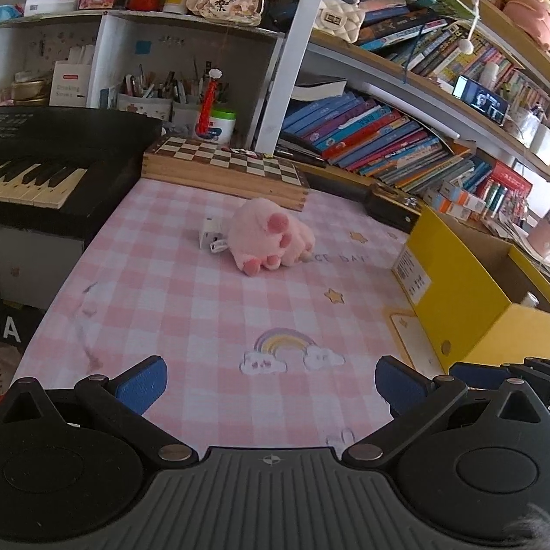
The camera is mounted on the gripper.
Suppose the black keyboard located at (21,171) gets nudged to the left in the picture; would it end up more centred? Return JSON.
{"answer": "no"}
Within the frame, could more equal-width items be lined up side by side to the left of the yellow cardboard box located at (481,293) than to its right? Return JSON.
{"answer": "yes"}
